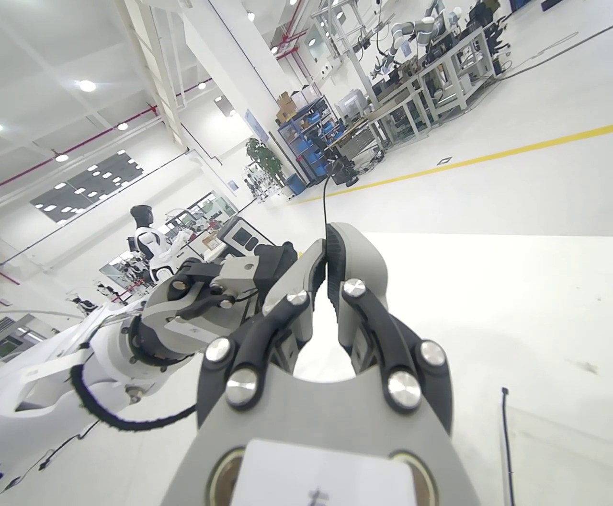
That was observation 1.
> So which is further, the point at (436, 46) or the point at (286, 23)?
The point at (286, 23), it's more distant.
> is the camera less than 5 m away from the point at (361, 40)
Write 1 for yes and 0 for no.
1
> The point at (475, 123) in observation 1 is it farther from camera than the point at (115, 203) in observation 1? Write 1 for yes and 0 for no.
0
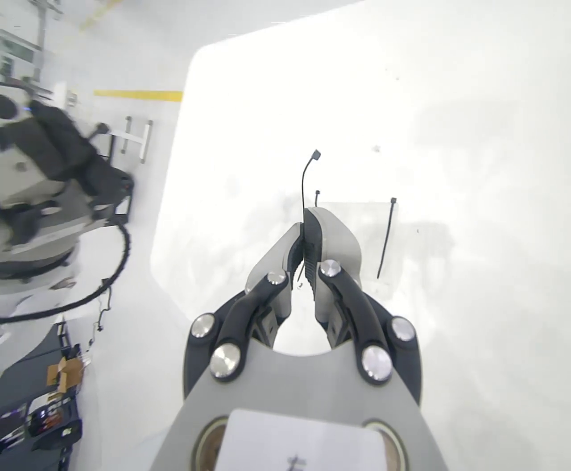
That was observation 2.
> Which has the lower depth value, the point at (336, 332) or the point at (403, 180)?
The closer one is the point at (336, 332).
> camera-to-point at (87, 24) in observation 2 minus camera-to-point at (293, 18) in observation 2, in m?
That's about 2.23 m.
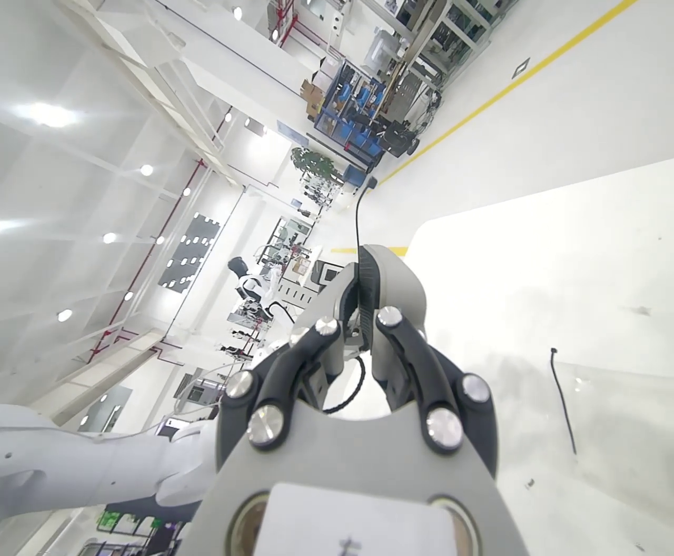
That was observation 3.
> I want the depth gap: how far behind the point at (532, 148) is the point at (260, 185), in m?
4.97 m.
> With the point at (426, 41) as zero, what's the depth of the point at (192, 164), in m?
The point at (192, 164) is 3.13 m farther back.
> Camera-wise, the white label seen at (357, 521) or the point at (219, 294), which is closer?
I'd say the white label seen at (357, 521).
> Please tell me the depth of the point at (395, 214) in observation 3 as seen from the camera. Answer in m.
Roughly 3.00 m.
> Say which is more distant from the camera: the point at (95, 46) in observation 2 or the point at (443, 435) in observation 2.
It's the point at (95, 46) in observation 2.
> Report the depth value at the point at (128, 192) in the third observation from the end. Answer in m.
Estimated at 5.34 m.
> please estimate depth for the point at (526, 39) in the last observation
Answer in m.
Maybe 2.02 m.
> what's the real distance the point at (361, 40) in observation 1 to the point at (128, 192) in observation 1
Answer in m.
I'd say 6.20 m.
